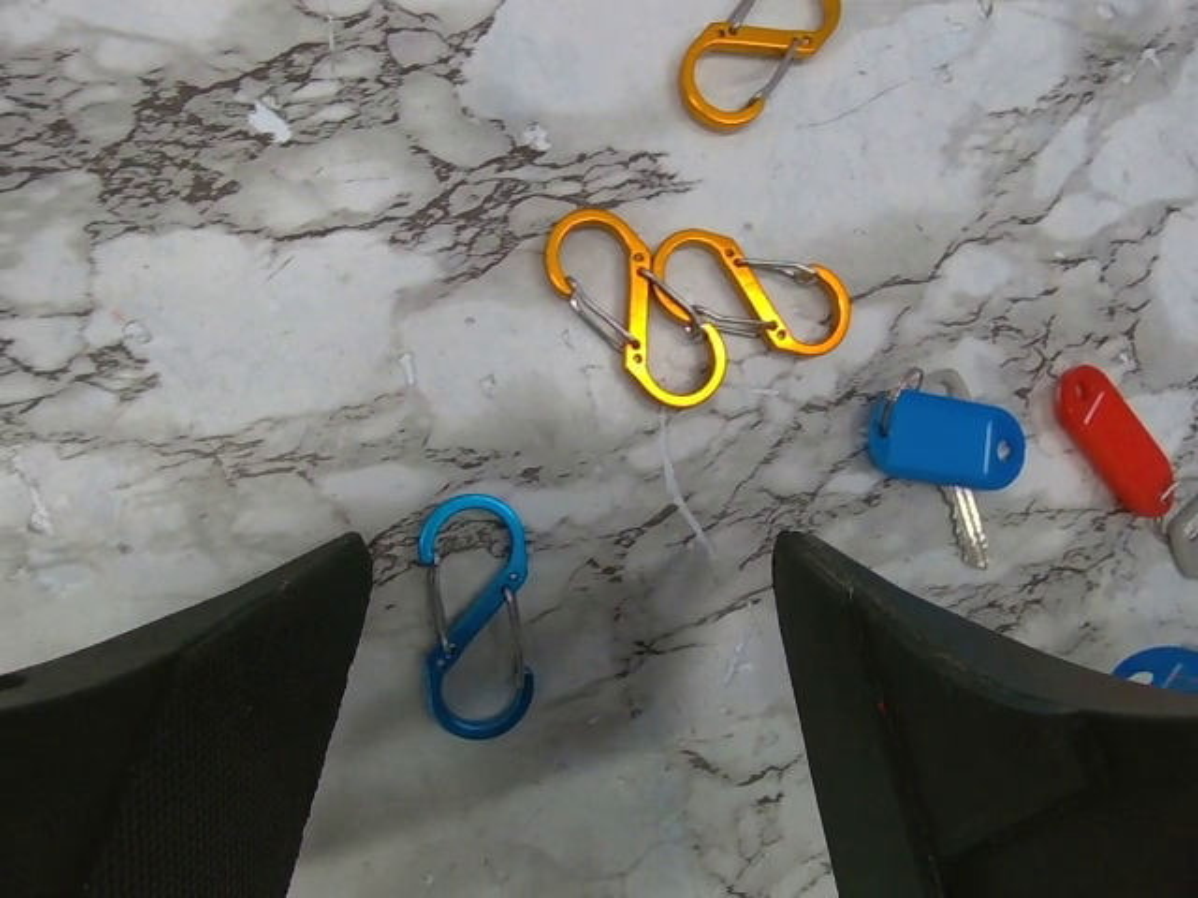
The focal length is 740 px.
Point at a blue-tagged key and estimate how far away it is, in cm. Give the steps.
Position in the image: (929, 438)
Opposite edges: (927, 482), (965, 401)
Span in the image = √((965 - 927)² + (482 - 401)²) = 89 px
True span ≈ 2.3 cm
Depth = focal length · true span / span in the image = 740 · 2.3 / 89 = 19.1 cm
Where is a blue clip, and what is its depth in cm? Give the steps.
Position in the image: (455, 637)
Opposite edges: (470, 496), (480, 739)
Span in the image = √((480 - 470)² + (739 - 496)²) = 243 px
True span ≈ 5.2 cm
Depth = focal length · true span / span in the image = 740 · 5.2 / 243 = 15.8 cm
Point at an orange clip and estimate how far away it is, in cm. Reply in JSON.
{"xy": [730, 36], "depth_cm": 17.0}
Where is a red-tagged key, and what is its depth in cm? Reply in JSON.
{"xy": [1095, 416], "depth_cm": 19.5}
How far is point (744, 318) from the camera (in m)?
0.174
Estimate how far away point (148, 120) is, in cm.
14.4
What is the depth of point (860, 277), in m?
0.184
